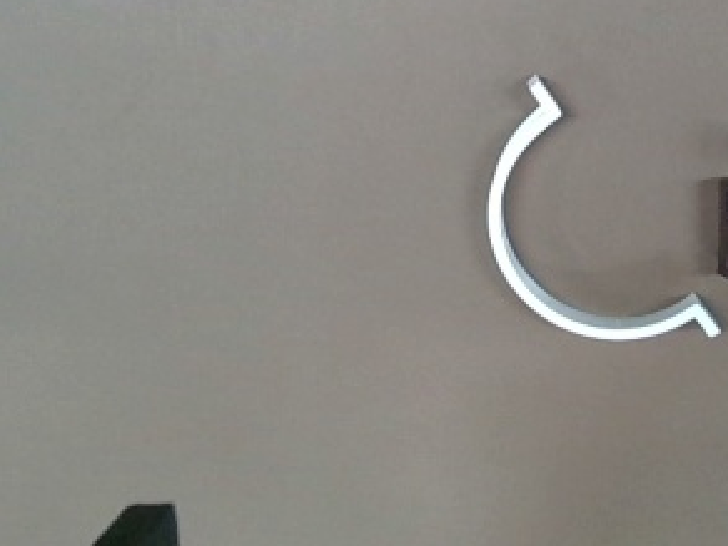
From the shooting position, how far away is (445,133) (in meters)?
0.615

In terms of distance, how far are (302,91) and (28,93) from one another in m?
0.183

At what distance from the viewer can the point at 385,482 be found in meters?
0.697

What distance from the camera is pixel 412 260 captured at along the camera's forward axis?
0.645 m

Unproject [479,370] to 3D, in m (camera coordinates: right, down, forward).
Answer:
(0.079, 0.065, 0.658)

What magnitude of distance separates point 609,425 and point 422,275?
0.536 ft

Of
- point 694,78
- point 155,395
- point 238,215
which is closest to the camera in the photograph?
point 694,78

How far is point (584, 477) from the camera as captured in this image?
2.181 feet

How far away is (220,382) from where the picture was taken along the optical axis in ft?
2.297

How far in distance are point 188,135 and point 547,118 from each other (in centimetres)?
23.6

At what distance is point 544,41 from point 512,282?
154mm

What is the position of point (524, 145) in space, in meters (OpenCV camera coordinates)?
(0.102, -0.081, 0.605)

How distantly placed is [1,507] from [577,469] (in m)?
0.419

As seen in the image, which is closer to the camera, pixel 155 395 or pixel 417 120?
pixel 417 120

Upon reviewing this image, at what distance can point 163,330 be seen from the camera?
0.697 metres

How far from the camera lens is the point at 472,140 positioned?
2.011 ft

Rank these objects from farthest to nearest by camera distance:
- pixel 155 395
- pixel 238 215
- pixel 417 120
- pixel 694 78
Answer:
pixel 155 395 → pixel 238 215 → pixel 417 120 → pixel 694 78

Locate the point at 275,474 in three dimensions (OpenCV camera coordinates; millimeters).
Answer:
(-59, 141, 712)

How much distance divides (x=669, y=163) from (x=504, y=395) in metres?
0.193

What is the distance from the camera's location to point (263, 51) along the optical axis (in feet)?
2.051

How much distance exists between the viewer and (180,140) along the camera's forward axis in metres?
0.654

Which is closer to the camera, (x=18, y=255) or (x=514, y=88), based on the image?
(x=514, y=88)
